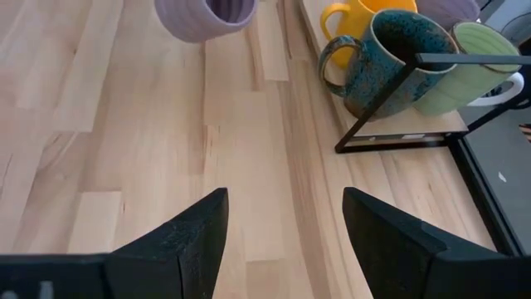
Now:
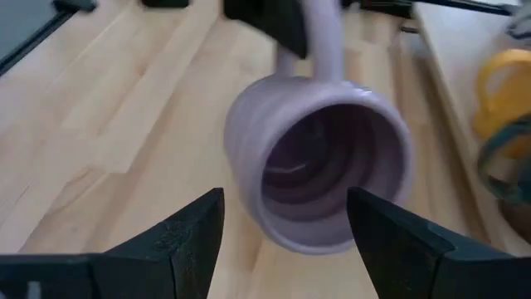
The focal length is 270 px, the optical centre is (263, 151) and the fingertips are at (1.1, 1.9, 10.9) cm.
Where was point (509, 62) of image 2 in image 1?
[335, 11]
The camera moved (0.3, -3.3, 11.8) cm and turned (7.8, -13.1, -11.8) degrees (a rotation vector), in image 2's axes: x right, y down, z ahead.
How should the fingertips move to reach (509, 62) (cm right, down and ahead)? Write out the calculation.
In image 1: (335, 11)
Lens distortion: small
With the camera's turn undone = (335, 11) rotated by (-7.8, 13.1, 11.8) degrees = (426, 68)
Parallax in x = 426 − 509 = -83 px
Pixels from centre = 426 − 263 = 163 px
Depth = (focal length × move right − pixels from centre × move ahead) / parallax = (270 × 0.3 − 163 × 11.8) / (-83) = (81 − 1923.4) / (-83) = -1842.4 / (-83) = 22.2 cm
Right of the camera ≈ 20.5 cm
Down from the camera ≈ -7.4 cm
Offset = (right, down, depth) − fingertips = (20.5, -7.4, 22.2) − (1.1, 1.9, 10.9) = (19.4, -9.3, 11.3) cm
Between the fingers? no
